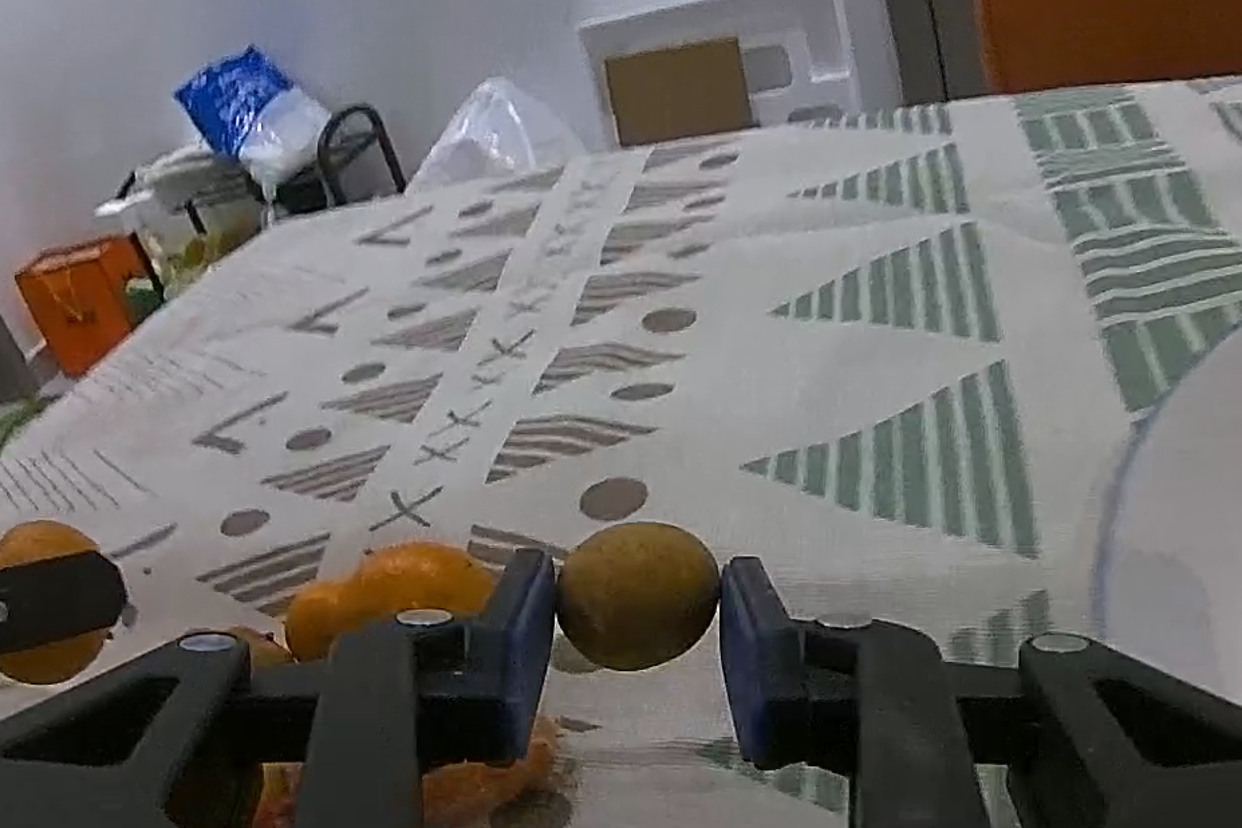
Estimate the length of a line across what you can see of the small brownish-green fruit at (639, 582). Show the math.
Real span: about 1.9 cm
Edges: (639, 523), (639, 670)
Apparent span = 670 - 523 = 147 px
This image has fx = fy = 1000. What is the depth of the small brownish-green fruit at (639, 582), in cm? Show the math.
Distance from the camera = focal length * real span / apparent span = 1000 * 1.9 / 147 = 12.9 cm
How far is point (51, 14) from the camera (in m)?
1.959
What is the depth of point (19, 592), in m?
0.160
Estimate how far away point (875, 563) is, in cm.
22.3
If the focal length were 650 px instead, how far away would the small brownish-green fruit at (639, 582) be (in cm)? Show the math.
Distance from the camera = focal length * real span / apparent span = 650 * 1.9 / 147 = 8.4 cm
